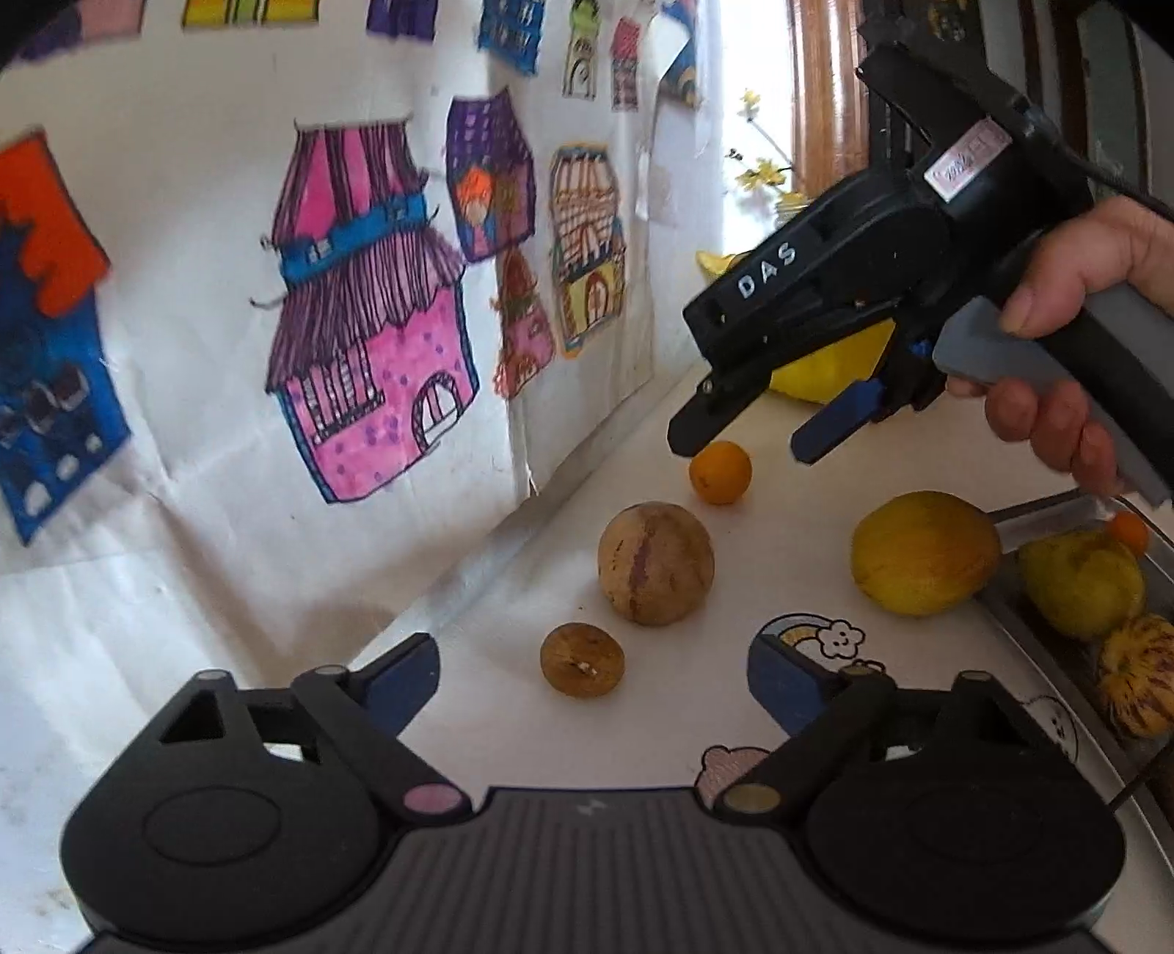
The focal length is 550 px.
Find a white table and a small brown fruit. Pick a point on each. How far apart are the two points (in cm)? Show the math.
White table: at (770, 470), depth ≈ 31.5 cm
Small brown fruit: at (581, 659), depth ≈ 17.5 cm
Difference in the image plane ≈ 13.3 cm
Depth difference = 31.5 − 17.5 = 14.0 cm
Total distance = √(difference in the image plane² + depth difference²) = √(13.3² + 14.0²) = 19.3 cm
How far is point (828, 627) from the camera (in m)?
0.209
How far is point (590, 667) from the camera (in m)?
0.174
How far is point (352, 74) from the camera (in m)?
0.101
